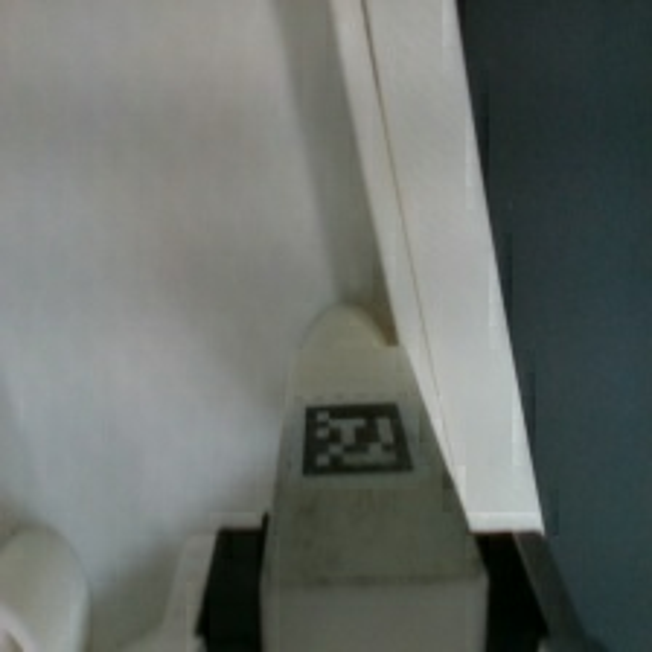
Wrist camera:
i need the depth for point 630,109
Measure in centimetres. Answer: Roughly 14.3 centimetres
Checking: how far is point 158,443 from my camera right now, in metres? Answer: Roughly 0.153 metres
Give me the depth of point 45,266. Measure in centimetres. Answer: Roughly 14.5 centimetres
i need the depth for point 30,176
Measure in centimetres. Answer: Roughly 14.1 centimetres
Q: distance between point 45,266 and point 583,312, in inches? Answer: Roughly 6.8 inches
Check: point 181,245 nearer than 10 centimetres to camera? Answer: No
